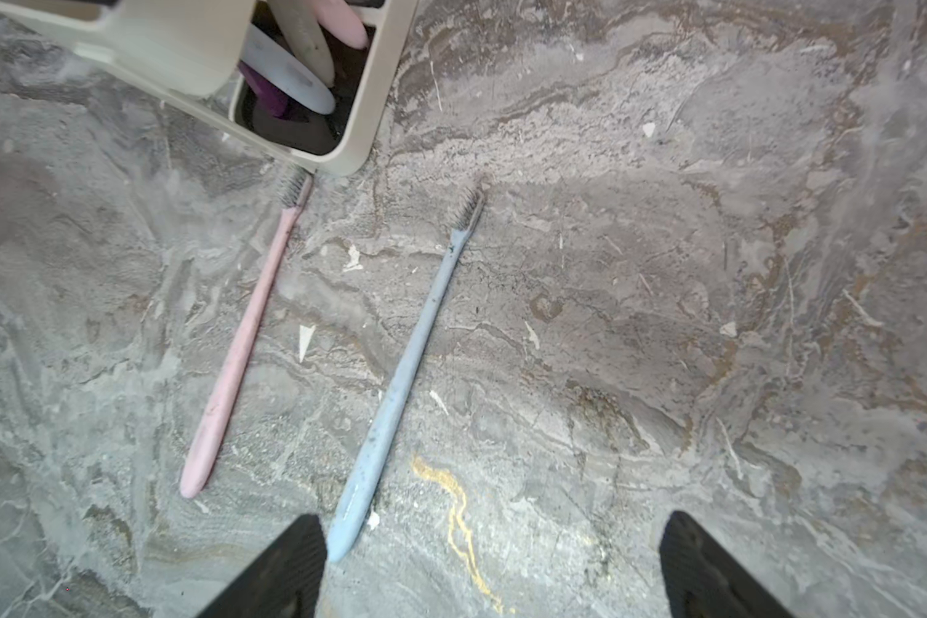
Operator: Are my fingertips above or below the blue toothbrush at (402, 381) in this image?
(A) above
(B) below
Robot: B
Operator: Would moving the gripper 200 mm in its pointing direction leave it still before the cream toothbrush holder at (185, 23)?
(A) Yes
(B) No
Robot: B
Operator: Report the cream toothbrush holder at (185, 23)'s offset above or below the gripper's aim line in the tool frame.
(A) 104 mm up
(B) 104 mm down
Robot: A
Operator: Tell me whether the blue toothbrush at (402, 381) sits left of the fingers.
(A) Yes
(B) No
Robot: A
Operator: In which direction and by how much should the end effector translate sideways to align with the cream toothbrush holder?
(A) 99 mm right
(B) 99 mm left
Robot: B
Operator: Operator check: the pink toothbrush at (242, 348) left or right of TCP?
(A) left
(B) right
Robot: A
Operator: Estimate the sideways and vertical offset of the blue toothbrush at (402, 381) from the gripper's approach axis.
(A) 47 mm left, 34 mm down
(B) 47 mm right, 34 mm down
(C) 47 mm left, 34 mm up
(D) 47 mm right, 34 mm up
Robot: A
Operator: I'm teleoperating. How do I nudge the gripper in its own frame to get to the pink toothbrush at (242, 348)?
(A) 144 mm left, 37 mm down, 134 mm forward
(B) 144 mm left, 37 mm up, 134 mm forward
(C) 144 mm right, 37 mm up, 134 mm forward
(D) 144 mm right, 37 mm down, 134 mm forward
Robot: A
